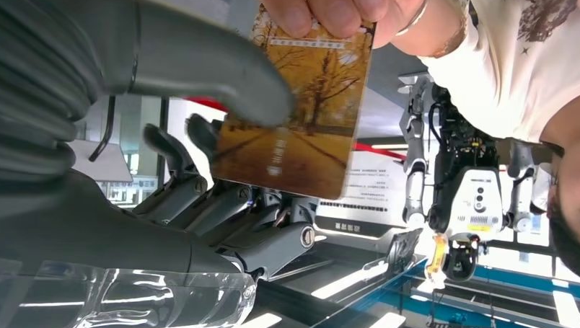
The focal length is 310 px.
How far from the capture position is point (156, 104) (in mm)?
3946

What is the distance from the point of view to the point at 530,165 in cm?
169.2

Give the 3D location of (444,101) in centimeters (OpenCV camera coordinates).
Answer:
(90.1, -36.6, 181.6)

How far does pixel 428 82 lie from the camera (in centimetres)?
182.7

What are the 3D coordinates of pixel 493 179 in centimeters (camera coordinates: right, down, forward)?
(107.0, 8.4, 163.0)

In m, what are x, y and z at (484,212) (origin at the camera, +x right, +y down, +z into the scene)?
(1.016, 0.253, 1.620)

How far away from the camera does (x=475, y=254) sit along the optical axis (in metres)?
1.763

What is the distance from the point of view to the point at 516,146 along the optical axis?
1.749 m

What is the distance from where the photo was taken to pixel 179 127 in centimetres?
372.0

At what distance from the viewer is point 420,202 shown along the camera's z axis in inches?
67.73

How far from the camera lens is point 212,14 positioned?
84.71 inches

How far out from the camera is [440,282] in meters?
1.758
